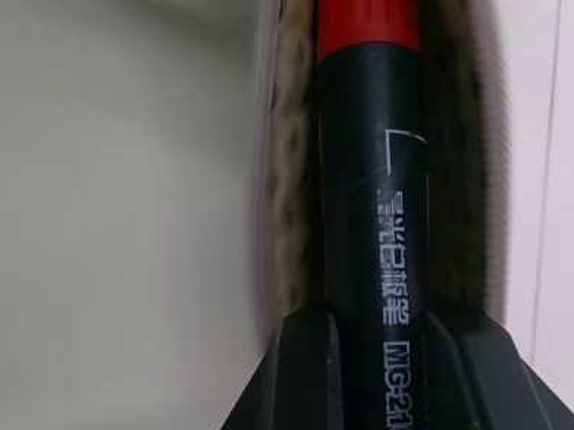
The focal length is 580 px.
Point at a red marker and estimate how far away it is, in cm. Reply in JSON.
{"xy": [375, 194], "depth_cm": 8.9}
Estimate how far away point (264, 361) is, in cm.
7.7
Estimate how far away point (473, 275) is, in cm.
9.5
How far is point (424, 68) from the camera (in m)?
0.10
